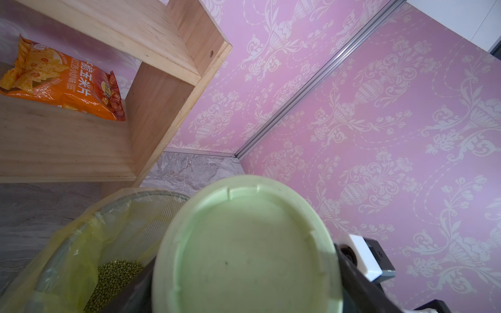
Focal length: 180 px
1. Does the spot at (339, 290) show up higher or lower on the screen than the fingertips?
lower
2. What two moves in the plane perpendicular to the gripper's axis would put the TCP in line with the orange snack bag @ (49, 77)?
307 millimetres left / 64 millimetres up
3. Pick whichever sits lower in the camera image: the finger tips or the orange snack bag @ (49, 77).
the finger tips
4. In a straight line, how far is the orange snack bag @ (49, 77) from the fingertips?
~389 millimetres
